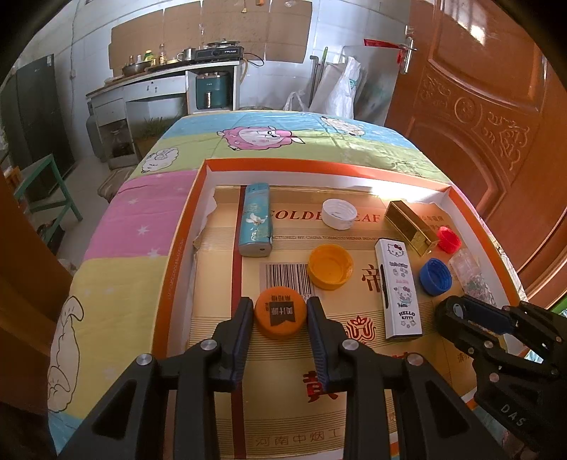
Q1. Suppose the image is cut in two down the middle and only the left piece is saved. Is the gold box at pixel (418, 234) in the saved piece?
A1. no

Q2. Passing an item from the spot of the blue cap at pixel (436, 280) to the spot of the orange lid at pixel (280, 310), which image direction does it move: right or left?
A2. left

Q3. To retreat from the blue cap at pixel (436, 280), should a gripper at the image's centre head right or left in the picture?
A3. left

